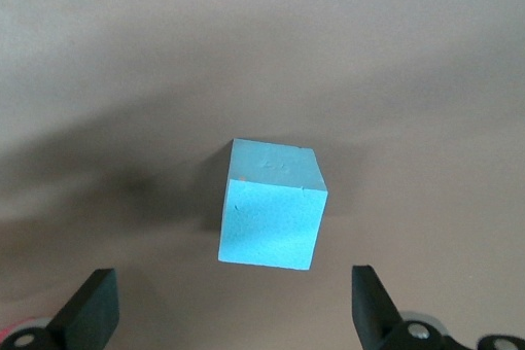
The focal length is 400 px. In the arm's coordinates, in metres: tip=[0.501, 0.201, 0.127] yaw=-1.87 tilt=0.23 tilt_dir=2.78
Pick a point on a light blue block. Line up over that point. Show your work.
Light blue block: at (276, 193)
Going straight down, the gripper lands at: (243, 181)
Gap right in the image ≈ 0.020 m
Gap up in the image ≈ -0.006 m
Image right, in the arm's axes = (cos(yaw), sin(yaw)) = (cos(-1.87), sin(-1.87)) = (-0.295, -0.956)
Image up, in the arm's axes = (-sin(yaw), cos(yaw)) = (0.956, -0.295)
Move = gap right × image right + gap up × image up = 0.020 × (-0.295, -0.956) + (-0.006) × (0.956, -0.295) = (-0.012, -0.017) m
New position = tip + move = (0.501, 0.201) + (-0.012, -0.017) = (0.489, 0.184) m
Distance to move = √((-0.012)² + (-0.017)²) = 0.021 m
Already lined up (within 0.02 m)? 0.021 ≥ 0.02, so no
